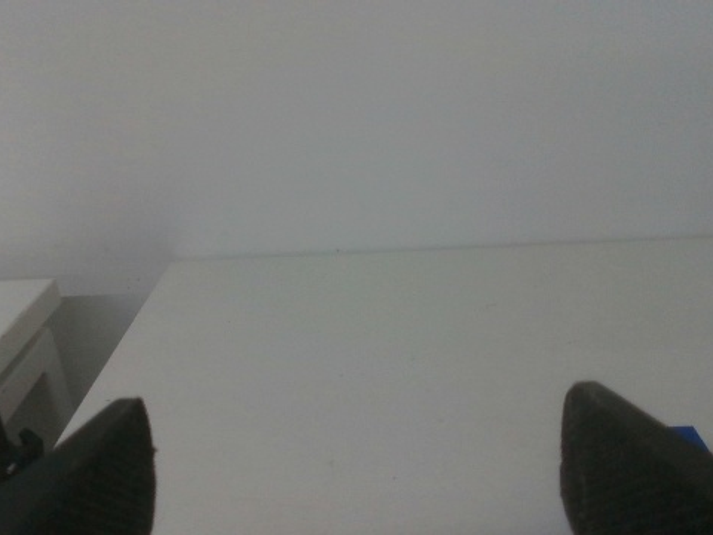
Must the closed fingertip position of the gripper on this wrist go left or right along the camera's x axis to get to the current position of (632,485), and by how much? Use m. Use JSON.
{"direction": "right", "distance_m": 0.036}

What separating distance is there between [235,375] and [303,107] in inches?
9.66

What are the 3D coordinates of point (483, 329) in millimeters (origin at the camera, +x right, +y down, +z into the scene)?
(96, 46, 506)

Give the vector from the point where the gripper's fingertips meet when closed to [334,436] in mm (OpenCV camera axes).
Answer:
(-15, 73, 286)

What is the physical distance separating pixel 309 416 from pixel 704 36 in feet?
1.428

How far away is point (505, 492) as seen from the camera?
35.3 cm

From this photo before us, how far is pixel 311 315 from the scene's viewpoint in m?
0.544

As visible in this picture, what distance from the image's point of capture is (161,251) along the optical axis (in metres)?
0.654

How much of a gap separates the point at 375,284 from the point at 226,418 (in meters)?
0.202

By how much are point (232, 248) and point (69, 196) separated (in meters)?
0.159

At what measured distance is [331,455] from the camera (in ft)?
1.278

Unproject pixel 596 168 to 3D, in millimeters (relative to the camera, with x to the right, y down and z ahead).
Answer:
(212, -87, 598)

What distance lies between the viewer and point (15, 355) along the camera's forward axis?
0.595 meters

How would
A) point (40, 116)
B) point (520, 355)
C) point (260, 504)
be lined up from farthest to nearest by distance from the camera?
point (40, 116)
point (520, 355)
point (260, 504)

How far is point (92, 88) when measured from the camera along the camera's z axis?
1.924 ft

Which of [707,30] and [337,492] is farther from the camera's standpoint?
[707,30]

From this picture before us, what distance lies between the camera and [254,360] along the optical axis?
0.490m

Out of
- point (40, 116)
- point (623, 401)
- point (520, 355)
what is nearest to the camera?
point (623, 401)

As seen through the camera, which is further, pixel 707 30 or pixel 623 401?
pixel 707 30

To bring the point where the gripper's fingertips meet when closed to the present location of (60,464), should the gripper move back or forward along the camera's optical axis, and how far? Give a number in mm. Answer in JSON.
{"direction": "back", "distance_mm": 29}

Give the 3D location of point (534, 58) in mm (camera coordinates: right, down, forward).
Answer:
(146, -172, 559)

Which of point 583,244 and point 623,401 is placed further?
point 583,244

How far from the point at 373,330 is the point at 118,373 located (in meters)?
0.191

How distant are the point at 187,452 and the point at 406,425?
0.434ft

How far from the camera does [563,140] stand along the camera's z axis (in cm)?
58.8

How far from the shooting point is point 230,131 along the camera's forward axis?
597mm

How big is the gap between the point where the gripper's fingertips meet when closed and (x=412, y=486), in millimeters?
260
